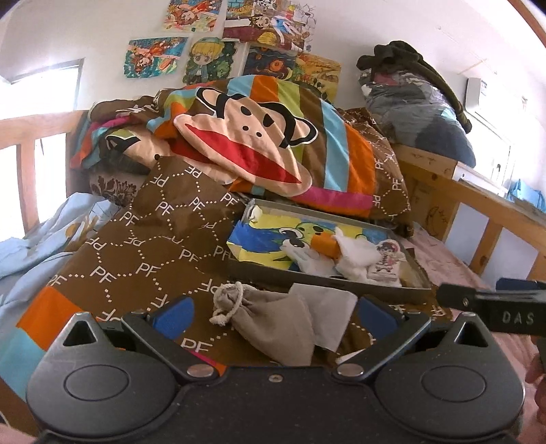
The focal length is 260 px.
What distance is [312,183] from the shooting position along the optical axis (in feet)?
1.970

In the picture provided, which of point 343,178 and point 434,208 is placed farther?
point 434,208

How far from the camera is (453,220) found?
26.52 inches

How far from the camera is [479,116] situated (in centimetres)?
127.0

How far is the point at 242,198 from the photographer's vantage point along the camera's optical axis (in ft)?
1.991

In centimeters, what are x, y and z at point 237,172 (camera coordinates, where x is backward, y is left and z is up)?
(-56.4, 8.7, 14.4)

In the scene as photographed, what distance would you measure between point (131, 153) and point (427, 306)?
668 millimetres

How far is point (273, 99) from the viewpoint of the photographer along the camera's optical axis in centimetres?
67.9

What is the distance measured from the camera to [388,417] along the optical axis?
0.041 m

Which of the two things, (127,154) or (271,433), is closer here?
(271,433)

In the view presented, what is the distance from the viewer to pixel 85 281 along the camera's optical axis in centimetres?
25.6

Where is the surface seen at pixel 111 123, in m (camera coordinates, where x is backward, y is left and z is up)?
(-0.461, 0.383, 0.263)

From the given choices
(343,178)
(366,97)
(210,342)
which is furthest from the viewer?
(366,97)

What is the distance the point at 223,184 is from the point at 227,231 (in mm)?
142

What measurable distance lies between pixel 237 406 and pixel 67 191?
0.748 meters

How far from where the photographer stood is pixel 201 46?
105.5 cm

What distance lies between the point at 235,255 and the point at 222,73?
47.10 inches

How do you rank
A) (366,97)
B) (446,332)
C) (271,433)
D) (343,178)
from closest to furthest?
(271,433) < (446,332) < (343,178) < (366,97)

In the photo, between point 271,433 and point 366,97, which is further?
point 366,97

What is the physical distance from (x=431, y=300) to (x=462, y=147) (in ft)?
2.789

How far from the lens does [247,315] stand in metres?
0.286

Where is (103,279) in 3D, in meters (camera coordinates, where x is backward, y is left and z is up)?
(-0.279, 0.228, -0.057)

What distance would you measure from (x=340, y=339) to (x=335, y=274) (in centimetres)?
15.3
